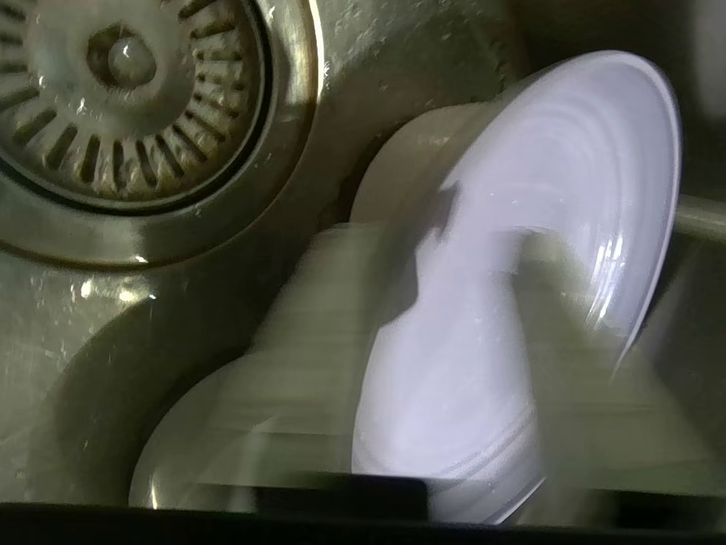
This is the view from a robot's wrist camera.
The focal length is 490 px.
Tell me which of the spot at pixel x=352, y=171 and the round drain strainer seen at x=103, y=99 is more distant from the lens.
The spot at pixel x=352, y=171
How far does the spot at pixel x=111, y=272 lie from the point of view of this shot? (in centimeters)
15.9cm
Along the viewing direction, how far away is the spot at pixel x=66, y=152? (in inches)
5.7in
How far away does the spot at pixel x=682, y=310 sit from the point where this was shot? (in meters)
0.274m
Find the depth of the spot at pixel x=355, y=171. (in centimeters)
20.0cm
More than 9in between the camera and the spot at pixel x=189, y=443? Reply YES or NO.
NO
